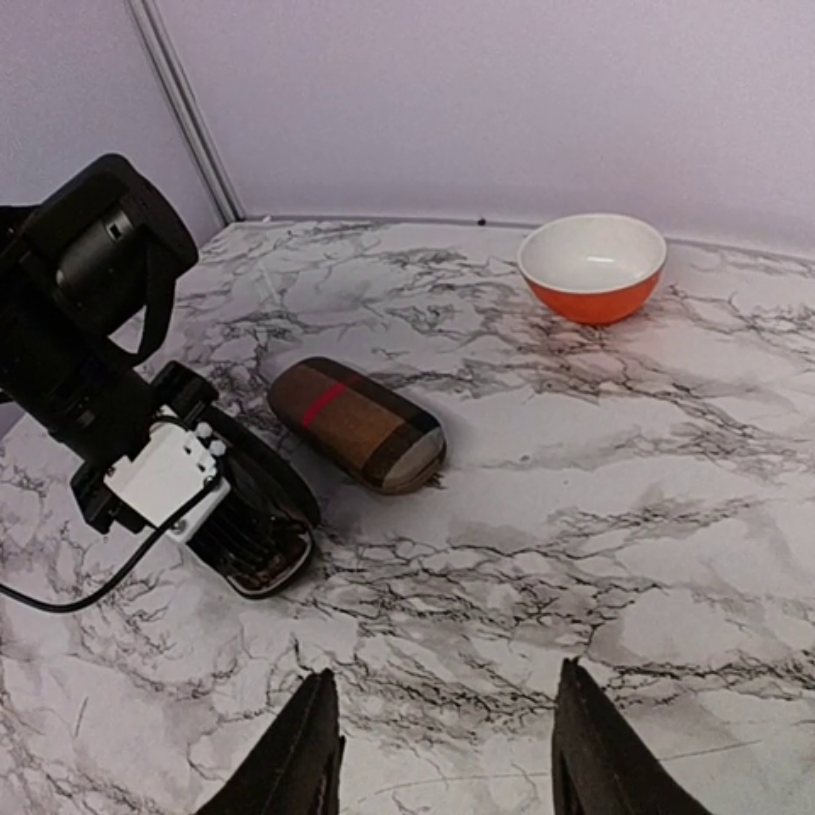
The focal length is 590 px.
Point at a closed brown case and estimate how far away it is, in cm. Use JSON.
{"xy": [355, 425], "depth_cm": 37.8}
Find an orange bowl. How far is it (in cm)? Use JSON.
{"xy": [593, 267], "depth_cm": 47.0}
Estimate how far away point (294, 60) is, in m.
0.61
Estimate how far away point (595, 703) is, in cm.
7.8
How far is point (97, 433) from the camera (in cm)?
25.9
